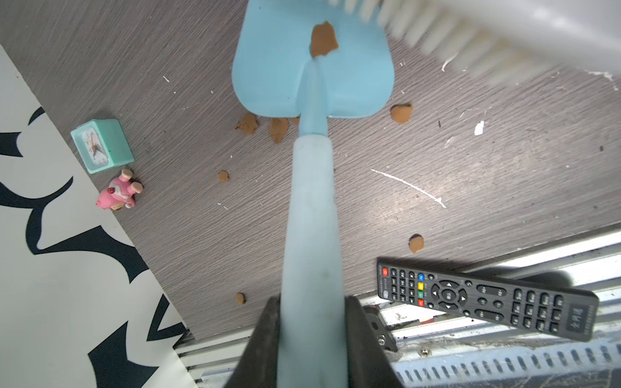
- range delta pixel (54, 275) minus pixel (362, 361) (centimetres): 28.5
- pixel (345, 123) observed depth (centimetres): 22.8
- far object pixel (280, 154) vs pixel (174, 280): pixel (174, 280)
- greater camera distance (pixel (146, 318), pixel (477, 315)): pixel (146, 318)
- measured distance pixel (146, 318) to pixel (345, 123) (centimetres): 47.0
- true distance pixel (280, 154) to pixel (477, 315) (centimetres): 24.6
